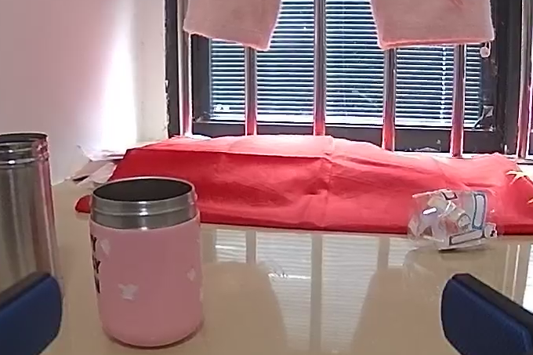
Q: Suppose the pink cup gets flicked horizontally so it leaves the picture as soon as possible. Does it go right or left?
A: Left.
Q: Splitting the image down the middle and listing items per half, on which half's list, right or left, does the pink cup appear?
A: Left.
